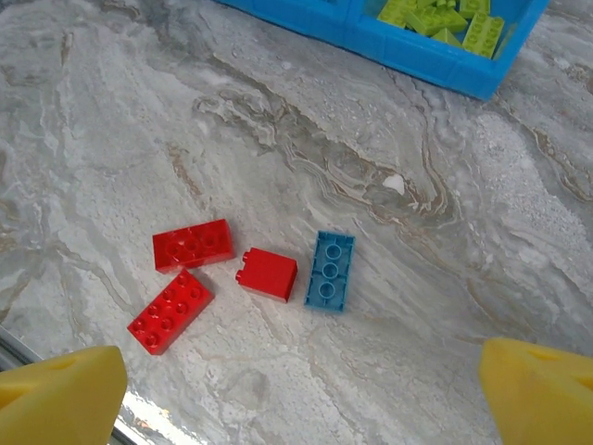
Query: How far from the camera would you say the spot at pixel <69, 280> is?
Result: 32.1 cm
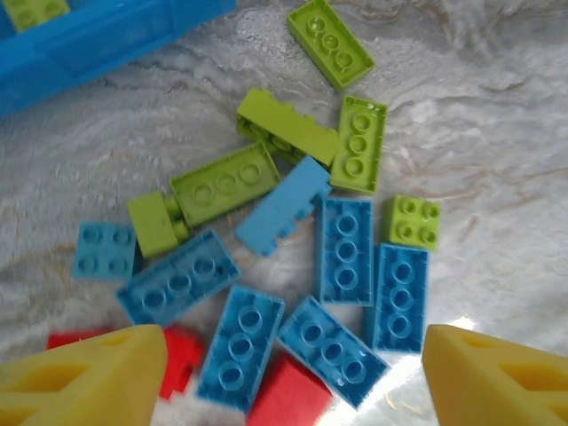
Query: How far from the camera would you say the spot at pixel <385, 169> is?
Result: 24.6 cm
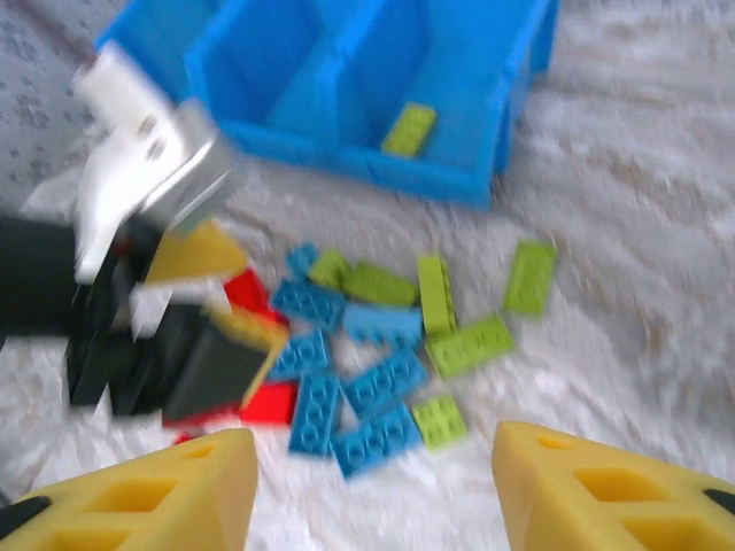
Query: How far from the camera would you say the spot at pixel <355, 171> is?
Result: 42.5 cm
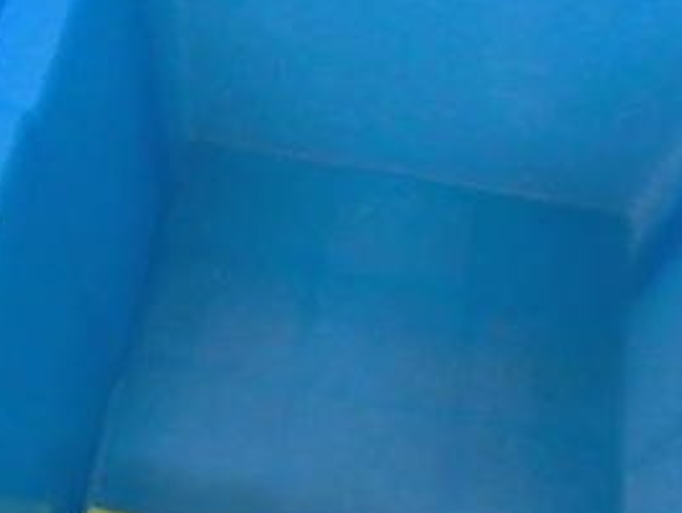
Query: How far from the camera would you say the spot at pixel <216, 83> is?
Result: 25.3 cm
